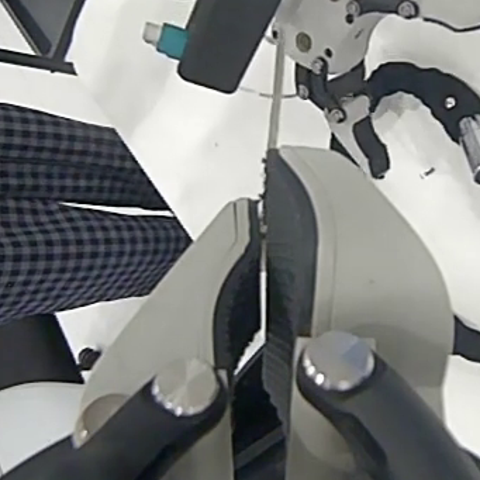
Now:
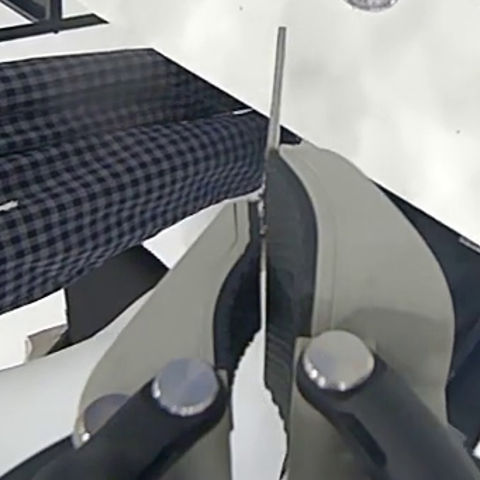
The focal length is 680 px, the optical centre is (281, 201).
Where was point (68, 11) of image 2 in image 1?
[69, 55]
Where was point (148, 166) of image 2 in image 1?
[82, 244]
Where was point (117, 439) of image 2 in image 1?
on the gripper
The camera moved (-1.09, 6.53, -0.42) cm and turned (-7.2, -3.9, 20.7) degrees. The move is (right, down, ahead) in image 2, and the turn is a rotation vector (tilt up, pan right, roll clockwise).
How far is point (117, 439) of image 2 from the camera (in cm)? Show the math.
Match in image 1: it moves with the camera, so can't triangulate
Depth by eye ≈ 8.0 cm
